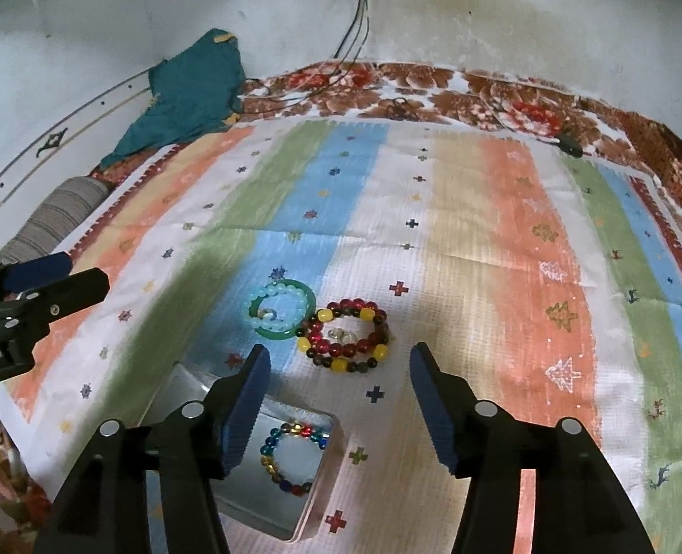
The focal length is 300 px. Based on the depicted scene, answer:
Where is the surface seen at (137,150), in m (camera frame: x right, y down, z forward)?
(-0.622, -0.387, 0.714)

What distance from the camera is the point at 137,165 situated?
675 millimetres

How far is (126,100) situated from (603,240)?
1475 mm

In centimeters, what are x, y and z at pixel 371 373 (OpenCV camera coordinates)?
(2.7, 8.6, 26.1)

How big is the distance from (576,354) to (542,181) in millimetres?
341

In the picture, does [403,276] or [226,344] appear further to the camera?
[403,276]

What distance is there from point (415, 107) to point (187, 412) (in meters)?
0.784

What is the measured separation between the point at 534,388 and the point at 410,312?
147mm

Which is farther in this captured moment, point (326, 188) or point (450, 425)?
point (326, 188)

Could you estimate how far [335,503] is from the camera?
0.185 m

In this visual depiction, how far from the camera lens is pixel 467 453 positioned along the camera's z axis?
6.2 centimetres

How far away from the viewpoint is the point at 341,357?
274 mm

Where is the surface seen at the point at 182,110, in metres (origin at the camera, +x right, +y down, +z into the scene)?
(-0.482, -0.505, 0.728)

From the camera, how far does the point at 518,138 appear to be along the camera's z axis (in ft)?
1.783

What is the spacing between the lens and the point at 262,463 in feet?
0.693

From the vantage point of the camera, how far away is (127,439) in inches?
2.24

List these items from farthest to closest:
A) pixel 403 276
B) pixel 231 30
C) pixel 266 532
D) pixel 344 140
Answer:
pixel 231 30 > pixel 344 140 > pixel 403 276 > pixel 266 532

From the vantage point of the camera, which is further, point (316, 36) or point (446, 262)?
point (316, 36)

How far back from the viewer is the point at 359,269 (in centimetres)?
33.7

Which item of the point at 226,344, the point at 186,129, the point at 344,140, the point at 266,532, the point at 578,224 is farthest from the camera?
the point at 186,129

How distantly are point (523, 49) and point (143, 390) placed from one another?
3.746 feet

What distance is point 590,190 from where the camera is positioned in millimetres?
413

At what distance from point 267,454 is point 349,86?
916 mm
